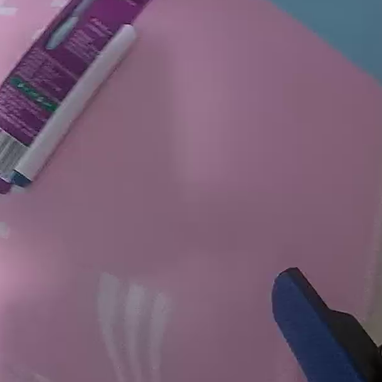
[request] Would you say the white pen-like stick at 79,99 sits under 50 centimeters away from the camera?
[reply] Yes.
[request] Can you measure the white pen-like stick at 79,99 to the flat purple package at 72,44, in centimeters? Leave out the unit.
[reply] 3.5
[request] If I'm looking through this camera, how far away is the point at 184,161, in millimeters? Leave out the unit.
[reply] 209
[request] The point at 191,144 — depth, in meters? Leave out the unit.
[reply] 0.211
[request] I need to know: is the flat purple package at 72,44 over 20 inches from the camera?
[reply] No.
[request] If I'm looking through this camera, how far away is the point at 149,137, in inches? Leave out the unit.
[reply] 8.4
